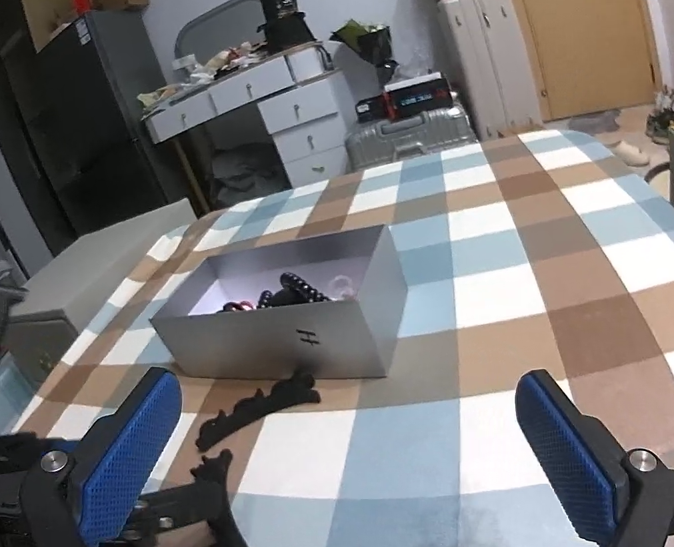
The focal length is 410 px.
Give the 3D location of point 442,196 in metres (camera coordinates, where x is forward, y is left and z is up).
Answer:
(0.476, -0.126, 0.092)

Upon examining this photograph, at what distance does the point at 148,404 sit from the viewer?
0.297 ft

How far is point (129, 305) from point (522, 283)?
49.8 cm

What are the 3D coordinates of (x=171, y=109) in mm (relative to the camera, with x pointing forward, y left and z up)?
(1776, 813, 788)

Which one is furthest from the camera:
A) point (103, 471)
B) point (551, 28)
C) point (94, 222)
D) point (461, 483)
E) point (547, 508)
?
point (94, 222)

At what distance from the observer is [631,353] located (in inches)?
7.68

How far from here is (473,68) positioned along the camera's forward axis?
1.413 meters

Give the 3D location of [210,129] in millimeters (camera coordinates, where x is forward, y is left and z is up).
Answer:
(2235, 751, 838)

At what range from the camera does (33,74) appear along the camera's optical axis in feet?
5.741

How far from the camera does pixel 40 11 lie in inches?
64.32

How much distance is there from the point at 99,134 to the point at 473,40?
191.3cm

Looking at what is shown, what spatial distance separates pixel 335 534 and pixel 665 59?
8.510ft

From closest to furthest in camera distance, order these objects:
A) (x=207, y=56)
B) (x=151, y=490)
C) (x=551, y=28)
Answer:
(x=151, y=490) → (x=551, y=28) → (x=207, y=56)

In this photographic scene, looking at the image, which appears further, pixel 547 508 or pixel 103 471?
pixel 547 508

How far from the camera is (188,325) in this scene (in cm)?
29.4

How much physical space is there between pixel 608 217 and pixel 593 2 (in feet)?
6.883

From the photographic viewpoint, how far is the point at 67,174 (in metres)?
2.095

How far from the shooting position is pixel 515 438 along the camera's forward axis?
0.188 metres

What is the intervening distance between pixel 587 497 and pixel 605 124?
7.107ft

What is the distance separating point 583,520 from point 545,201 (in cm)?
37.7

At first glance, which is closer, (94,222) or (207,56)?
(207,56)

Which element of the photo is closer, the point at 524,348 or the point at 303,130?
the point at 524,348

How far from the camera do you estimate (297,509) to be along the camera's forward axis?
0.197m
